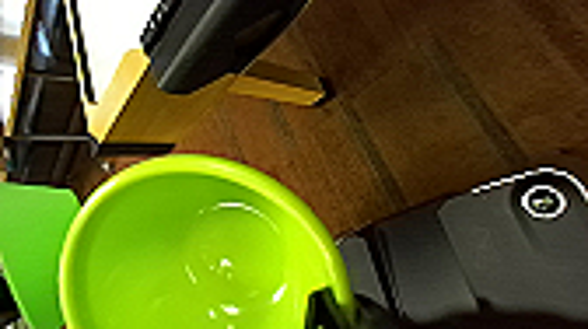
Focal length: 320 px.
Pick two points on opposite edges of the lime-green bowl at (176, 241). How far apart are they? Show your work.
Physical size: about 12.4 cm
Opposite edges: (68, 241), (330, 241)
Apparent size = 330 - 68 = 262 px
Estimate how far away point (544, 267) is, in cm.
52.0
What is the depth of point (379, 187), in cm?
104.2
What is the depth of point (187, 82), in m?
0.370
